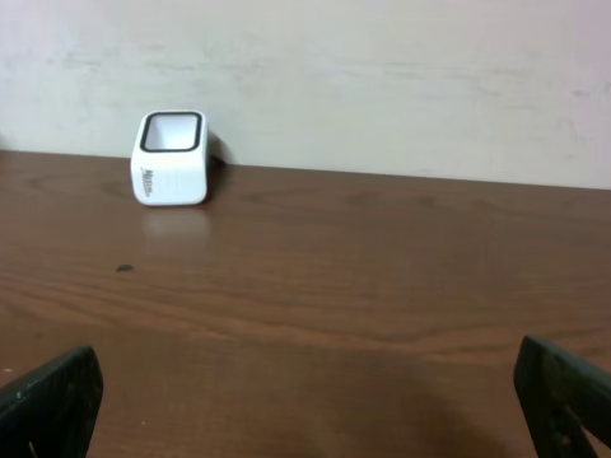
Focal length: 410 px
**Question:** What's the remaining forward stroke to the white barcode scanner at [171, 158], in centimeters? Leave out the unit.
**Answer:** 39

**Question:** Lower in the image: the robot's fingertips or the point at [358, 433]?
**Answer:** the point at [358, 433]

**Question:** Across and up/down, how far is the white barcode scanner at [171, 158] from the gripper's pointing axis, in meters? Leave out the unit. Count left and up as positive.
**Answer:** [0.15, -0.05]

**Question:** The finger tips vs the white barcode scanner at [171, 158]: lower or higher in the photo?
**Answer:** lower

